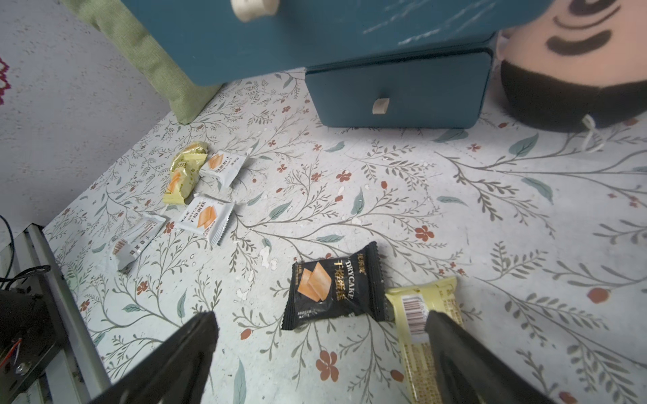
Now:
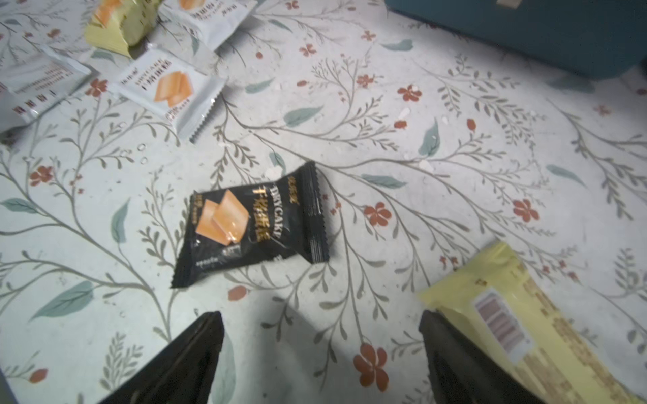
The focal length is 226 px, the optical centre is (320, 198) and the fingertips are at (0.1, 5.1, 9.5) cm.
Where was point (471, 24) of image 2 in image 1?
[374, 122]
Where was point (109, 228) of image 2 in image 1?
[176, 310]
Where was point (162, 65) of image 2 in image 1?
[201, 205]
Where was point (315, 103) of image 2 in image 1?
[287, 200]
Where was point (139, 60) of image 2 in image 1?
[189, 205]
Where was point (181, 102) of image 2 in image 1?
[211, 224]
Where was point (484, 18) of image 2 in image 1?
[378, 117]
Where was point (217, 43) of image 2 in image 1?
[229, 182]
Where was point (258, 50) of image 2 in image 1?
[254, 177]
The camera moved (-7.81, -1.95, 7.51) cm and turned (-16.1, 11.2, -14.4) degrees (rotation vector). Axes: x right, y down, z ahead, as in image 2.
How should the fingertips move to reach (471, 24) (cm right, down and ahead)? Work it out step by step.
In image 1: (374, 122)
Lens distortion: small
With the camera's turn undone = (374, 122) rotated by (16.1, -11.2, 14.4) degrees = (360, 60)
Shift in x = 360 - 471 = -111 px
Pixels from centre = 360 - 320 = 40 px
Depth = (focal length * move right - pixels from centre * move ahead) / shift = (226 * (-7.81) - 40 * 7.51) / (-111) = (-1765.06 - 300.4) / (-111) = -2065.46 / (-111) = 18.6 cm
Right of the camera ~ 12.5 cm
Down from the camera ~ -13.4 cm
From the fingertips = (right, down, depth) - fingertips = (12.5, -13.4, 18.6) - (0.1, 5.1, 9.5) = (12.4, -18.5, 9.1) cm
Would closing now pinch that exact spot? no
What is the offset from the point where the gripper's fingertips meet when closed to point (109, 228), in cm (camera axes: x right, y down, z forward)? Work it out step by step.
In image 1: (176, 310)
Lens distortion: small, but non-square pixels can throw off triangulation
Depth by eye ~ 14.5 cm
Right of the camera = (x - centre x) * depth / focal length = (109 - 320) * 14.5 / 226 = -13.5 cm
Down from the camera = (y - centre y) * depth / focal length = (228 - 198) * 14.5 / 226 = 1.9 cm
From the fingertips = (right, down, depth) - fingertips = (-13.5, 1.9, 14.5) - (0.1, 5.1, 9.5) = (-13.6, -3.2, 5.0) cm
Would closing now pinch that exact spot? no
